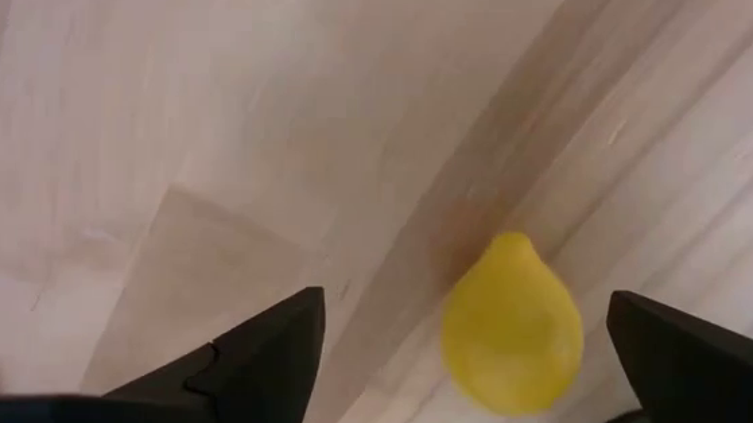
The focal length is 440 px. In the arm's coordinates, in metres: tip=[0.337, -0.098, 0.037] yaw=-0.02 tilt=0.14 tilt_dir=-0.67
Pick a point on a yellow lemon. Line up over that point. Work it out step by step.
Yellow lemon: at (512, 323)
Spot straight below the gripper: (438, 234)
Error right in the image: about 0.017 m
Error up in the image: about -0.016 m
Image right, in the arm's axes = (cos(yaw), sin(yaw)) = (cos(-0.02), sin(-0.02)) = (1.000, -0.020)
Image up, in the arm's axes = (-sin(yaw), cos(yaw)) = (0.020, 1.000)
Move = error right * image right + error up * image up = 0.017 * (1.000, -0.020) + (-0.016) * (0.020, 1.000) = (0.017, -0.016) m
Goal = tip + move = (0.337, -0.098) + (0.017, -0.016) = (0.354, -0.114) m
Distance to move = sqrt(0.017^2 + (-0.016)^2) = 0.023 m
Lined up before the move (within 0.02 m)? 0.023 >= 0.02, so no
